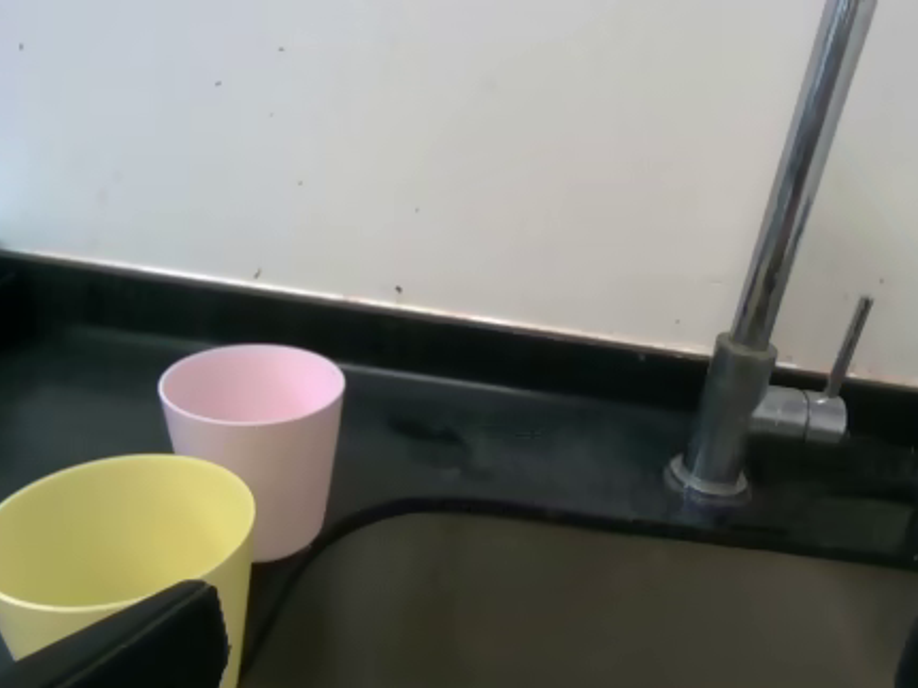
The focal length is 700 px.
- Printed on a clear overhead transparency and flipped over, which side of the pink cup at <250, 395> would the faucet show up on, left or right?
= left
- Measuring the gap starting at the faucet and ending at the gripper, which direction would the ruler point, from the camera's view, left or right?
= left
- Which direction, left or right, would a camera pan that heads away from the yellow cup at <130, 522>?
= right
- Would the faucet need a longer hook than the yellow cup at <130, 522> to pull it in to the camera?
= yes
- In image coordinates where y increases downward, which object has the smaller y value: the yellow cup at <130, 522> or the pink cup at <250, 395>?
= the pink cup
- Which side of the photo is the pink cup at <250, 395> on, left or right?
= left
